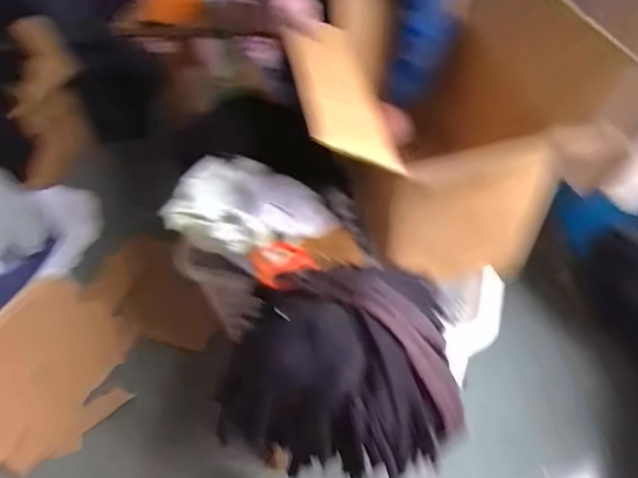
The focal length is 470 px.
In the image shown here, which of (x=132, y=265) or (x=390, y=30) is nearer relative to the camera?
(x=390, y=30)

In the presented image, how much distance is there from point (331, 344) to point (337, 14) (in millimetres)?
684

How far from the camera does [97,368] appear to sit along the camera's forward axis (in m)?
1.39

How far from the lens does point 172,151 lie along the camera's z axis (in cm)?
162.7

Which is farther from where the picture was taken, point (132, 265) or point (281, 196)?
point (132, 265)

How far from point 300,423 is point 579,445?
0.65 metres

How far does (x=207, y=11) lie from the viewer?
5.025 feet

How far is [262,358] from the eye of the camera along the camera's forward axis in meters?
0.63

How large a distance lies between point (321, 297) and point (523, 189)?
16.44 inches

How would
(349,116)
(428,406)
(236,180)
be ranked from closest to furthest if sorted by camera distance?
(428,406)
(349,116)
(236,180)

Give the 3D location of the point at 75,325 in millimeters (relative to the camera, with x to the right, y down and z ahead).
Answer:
(-723, 257, 1384)

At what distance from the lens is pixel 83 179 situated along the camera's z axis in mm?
1664

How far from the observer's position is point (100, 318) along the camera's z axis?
1.41 metres

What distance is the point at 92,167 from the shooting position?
1.66 meters

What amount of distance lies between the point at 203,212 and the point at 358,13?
20.55 inches

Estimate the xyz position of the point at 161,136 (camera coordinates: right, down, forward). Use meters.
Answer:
(-0.541, -0.349, 1.624)

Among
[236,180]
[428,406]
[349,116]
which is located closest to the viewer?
[428,406]

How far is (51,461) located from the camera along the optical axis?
3.514ft

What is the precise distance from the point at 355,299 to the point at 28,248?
1142 mm

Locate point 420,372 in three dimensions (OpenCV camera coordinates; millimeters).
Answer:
(133, 175, 606)

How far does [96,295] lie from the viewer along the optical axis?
140.7 cm

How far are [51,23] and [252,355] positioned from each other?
1484 millimetres
